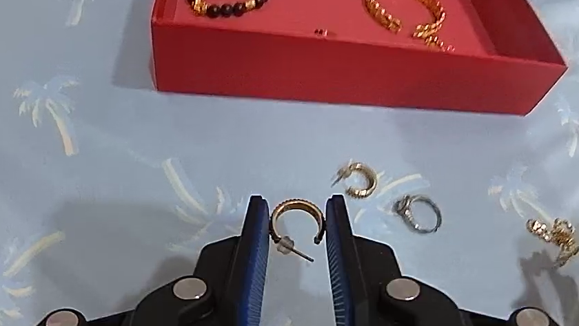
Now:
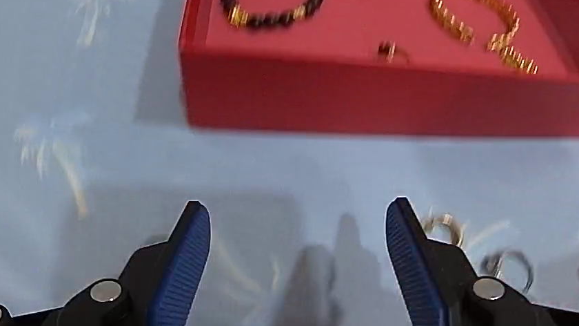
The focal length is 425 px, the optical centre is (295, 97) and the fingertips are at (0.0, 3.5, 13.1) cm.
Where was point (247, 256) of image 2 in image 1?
[199, 187]
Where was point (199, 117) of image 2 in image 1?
[165, 82]
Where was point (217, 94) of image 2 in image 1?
[181, 65]
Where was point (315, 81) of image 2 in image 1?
[264, 56]
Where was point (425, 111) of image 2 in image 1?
[357, 83]
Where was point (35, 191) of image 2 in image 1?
[30, 139]
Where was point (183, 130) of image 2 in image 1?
[152, 92]
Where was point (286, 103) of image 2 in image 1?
[234, 69]
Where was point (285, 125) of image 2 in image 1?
[235, 89]
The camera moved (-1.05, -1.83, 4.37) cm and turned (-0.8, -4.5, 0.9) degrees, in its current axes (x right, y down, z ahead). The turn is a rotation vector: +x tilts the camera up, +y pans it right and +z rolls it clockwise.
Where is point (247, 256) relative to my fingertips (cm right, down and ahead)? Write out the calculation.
Match in image 1: (199, 187)
Lens distortion: small
Without the rotation = (199, 187) rotated by (0.8, 4.5, -0.9) degrees = (235, 181)
Shift in y = 181 - 256 = -75 px
Pixels from centre = 181 - 97 = 84 px
Depth = (focal length * move down - pixels from centre * move ahead) / shift = (425 * (-1.83) - 84 * 4.37) / (-75) = (-777.75 - 367.08) / (-75) = -1144.83 / (-75) = 15.3 cm
Right of the camera ~ -1.8 cm
Down from the camera ~ 6.0 cm
Offset = (right, down, depth) - fingertips = (-1.8, 6.0, 15.3) - (0.0, 3.5, 13.1) = (-1.8, 2.5, 2.2) cm
Would the fingertips close on that exact spot? no
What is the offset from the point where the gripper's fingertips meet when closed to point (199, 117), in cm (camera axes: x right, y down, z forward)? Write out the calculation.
Match in image 1: (165, 82)
Lens distortion: small
Without the rotation = (165, 82) rotated by (0.8, 4.5, -0.9) degrees = (200, 78)
Shift in y = 78 - 117 = -39 px
Pixels from centre = 78 - 97 = -19 px
Depth = (focal length * move down - pixels from centre * move ahead) / shift = (425 * (-1.83) - (-19) * 4.37) / (-39) = (-777.75 - (-83.03)) / (-39) = -694.72 / (-39) = 17.8 cm
Right of the camera = (x - centre x) * depth / focal length = (199 - 295) * 17.8 / 425 = -4.0 cm
Down from the camera = (y - centre y) * depth / focal length = (117 - 97) * 17.8 / 425 = 0.8 cm
Offset = (right, down, depth) - fingertips = (-4.0, 0.8, 17.8) - (0.0, 3.5, 13.1) = (-4.0, -2.7, 4.7) cm
Would the fingertips close on that exact spot? no
